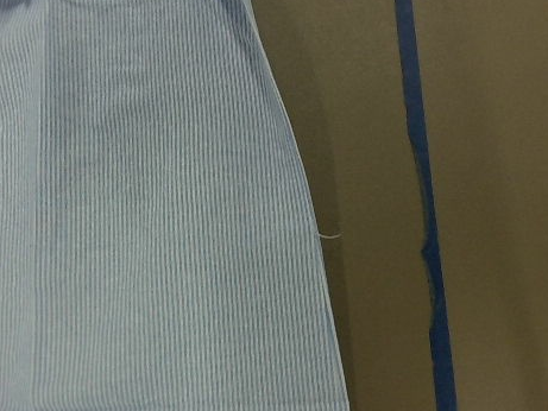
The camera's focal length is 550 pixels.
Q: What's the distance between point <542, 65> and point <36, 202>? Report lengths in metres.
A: My estimate is 0.288 m.
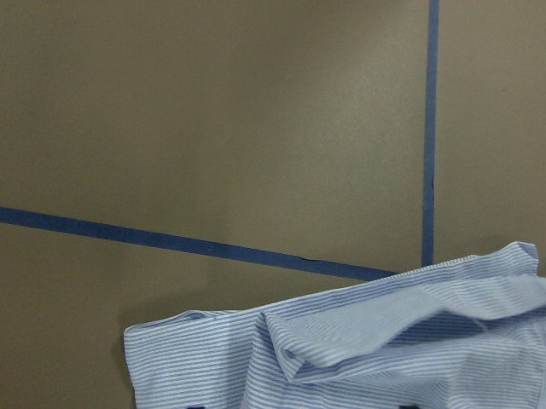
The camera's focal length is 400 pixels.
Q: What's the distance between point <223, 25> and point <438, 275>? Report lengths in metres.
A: My estimate is 0.253 m.
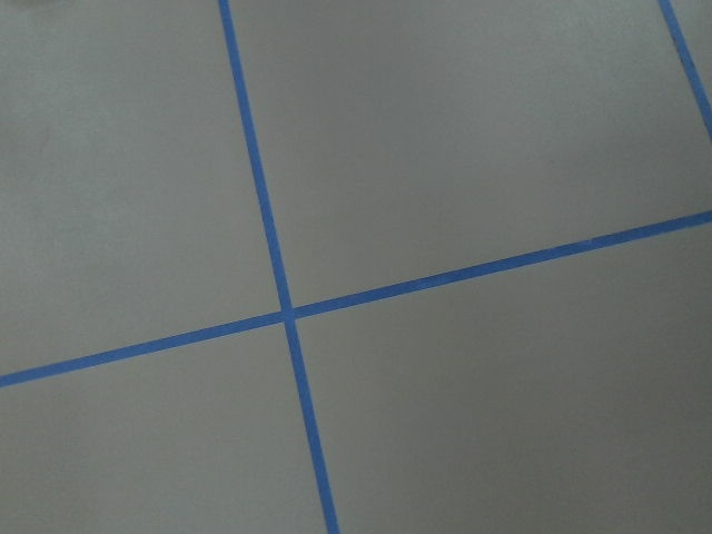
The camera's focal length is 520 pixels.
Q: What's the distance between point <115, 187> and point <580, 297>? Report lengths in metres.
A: My estimate is 0.424 m.
